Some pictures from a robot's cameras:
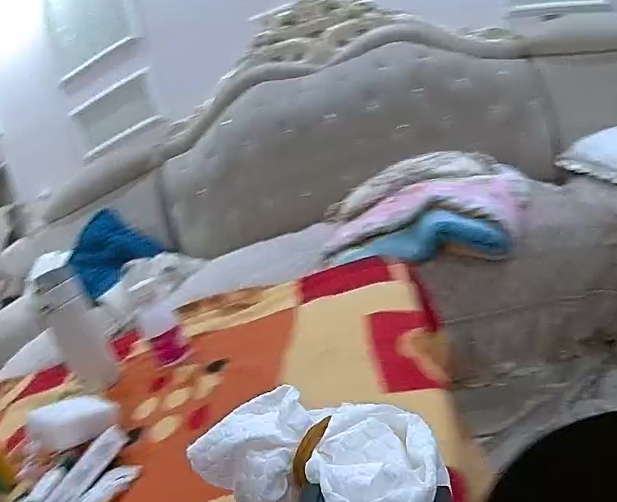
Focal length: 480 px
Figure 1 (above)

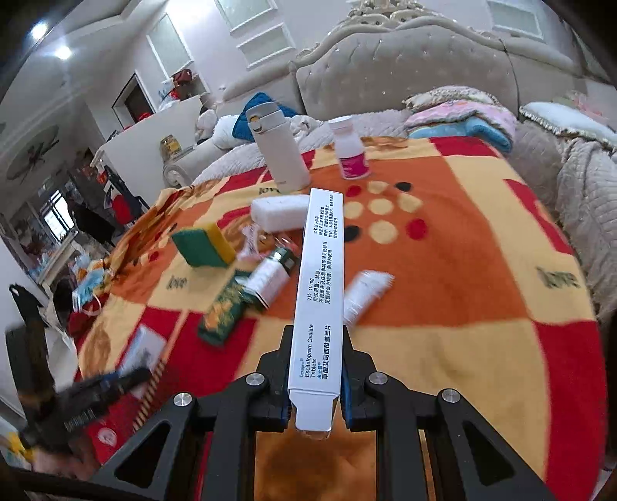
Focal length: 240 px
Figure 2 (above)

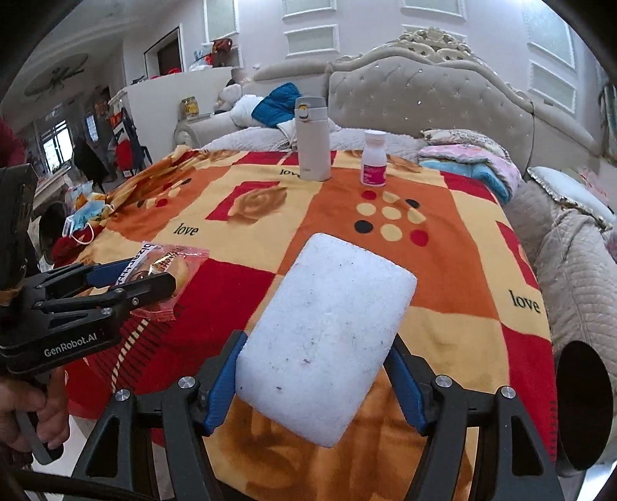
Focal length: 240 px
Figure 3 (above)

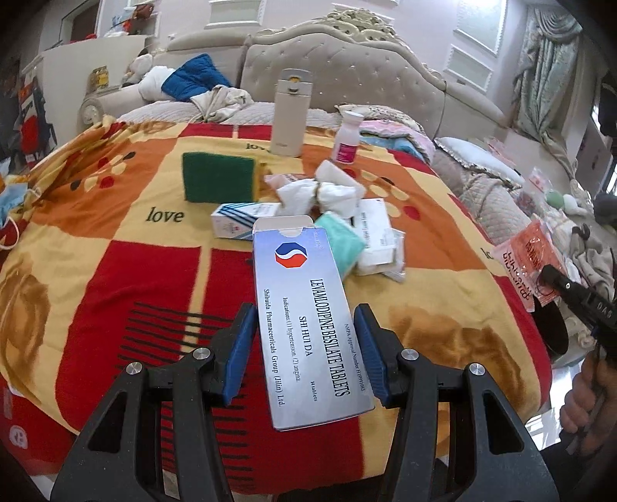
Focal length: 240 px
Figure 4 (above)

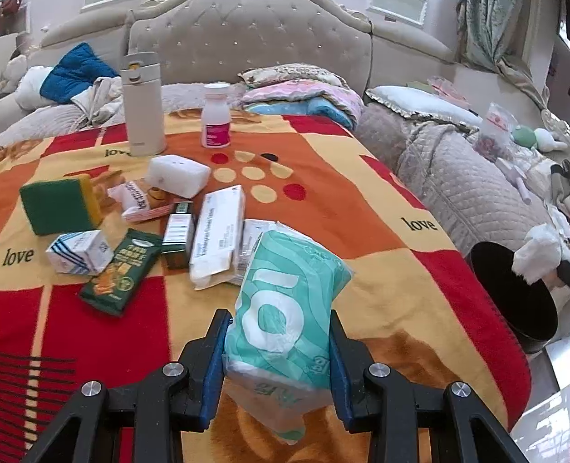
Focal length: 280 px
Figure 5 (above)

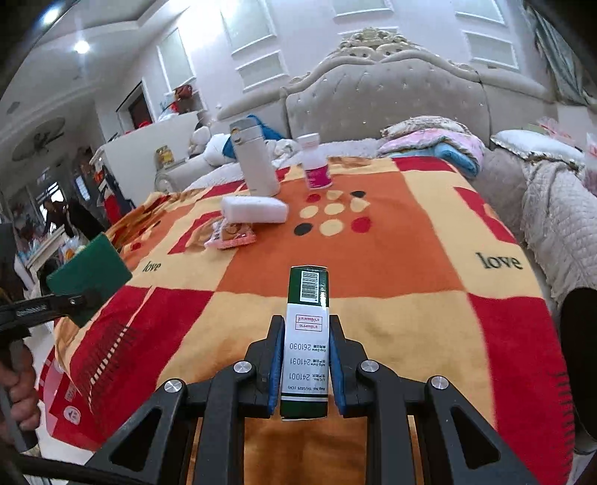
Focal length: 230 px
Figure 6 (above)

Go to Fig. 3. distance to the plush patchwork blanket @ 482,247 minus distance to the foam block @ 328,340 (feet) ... 0.6
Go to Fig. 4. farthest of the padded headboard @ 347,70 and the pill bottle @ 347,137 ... padded headboard
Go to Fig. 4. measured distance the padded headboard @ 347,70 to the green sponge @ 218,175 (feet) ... 4.9
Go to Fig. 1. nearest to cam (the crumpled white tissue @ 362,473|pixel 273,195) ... crumpled white tissue @ 362,473
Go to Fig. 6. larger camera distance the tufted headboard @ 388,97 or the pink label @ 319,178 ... tufted headboard
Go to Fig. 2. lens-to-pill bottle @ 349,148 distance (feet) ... 1.1
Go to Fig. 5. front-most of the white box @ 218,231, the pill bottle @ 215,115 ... white box
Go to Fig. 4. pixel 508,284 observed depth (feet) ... 0.9
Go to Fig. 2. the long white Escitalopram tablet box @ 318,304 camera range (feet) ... 0.3
